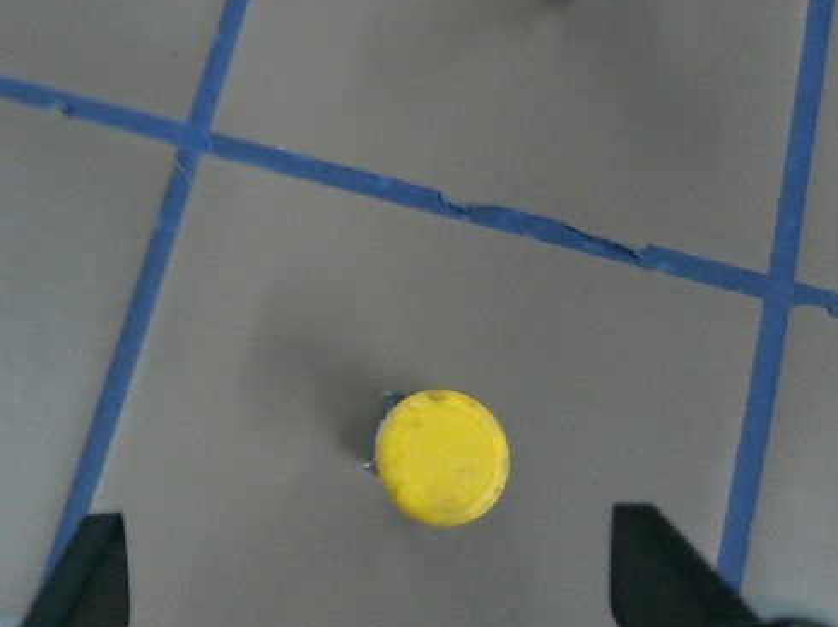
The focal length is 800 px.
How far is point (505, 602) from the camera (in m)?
0.29
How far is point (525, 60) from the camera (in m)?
0.33
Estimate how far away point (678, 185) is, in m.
0.32
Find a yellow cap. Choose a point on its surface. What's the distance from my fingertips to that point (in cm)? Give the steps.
Where the fingertips would meet: pixel (362, 525), depth ≈ 16.0 cm
Yellow cap: pixel (443, 451), depth ≈ 22.8 cm
Forward = object depth − fingertip depth = 22.8 − 16.0 = 6.8 cm
Right of the fingertips ≈ 2.8 cm
Down from the fingertips ≈ 0.3 cm
Total distance = √(forward² + right² + down²) = √(6.8² + 2.8² + 0.3²) = 7.4 cm
